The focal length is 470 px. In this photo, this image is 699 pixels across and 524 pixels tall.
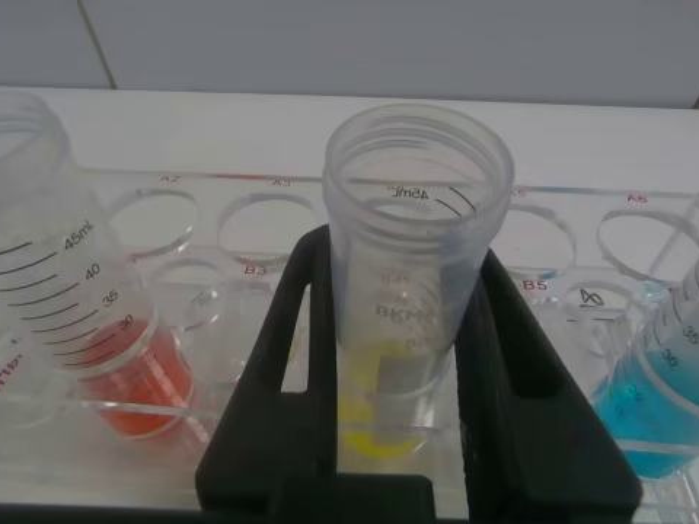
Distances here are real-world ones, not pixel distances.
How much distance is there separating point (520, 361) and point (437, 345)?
24 millimetres

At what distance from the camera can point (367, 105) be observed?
31.0 centimetres

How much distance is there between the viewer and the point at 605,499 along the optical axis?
6.3 centimetres

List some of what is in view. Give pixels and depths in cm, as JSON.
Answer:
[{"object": "rack", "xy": [575, 240], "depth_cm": 22.8}, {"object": "yellow tube", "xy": [408, 277], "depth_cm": 9.4}]

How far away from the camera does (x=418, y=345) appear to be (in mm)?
106

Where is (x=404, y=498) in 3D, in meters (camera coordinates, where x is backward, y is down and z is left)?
(-0.061, 0.031, -0.007)

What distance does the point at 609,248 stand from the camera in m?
0.225

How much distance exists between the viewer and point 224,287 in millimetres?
209

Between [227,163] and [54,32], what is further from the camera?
[54,32]

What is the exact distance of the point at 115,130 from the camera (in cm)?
28.6

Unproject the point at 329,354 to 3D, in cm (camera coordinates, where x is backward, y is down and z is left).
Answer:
(-9.0, 1.8, 0.4)

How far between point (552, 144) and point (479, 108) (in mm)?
54

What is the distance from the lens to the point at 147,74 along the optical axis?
1.046 feet

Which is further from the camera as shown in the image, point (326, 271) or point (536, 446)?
point (326, 271)

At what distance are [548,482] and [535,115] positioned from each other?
280 mm

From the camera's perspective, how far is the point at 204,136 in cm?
28.3

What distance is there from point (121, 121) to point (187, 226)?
0.360 feet

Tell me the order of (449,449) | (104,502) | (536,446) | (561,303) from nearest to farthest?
(536,446) → (104,502) → (449,449) → (561,303)
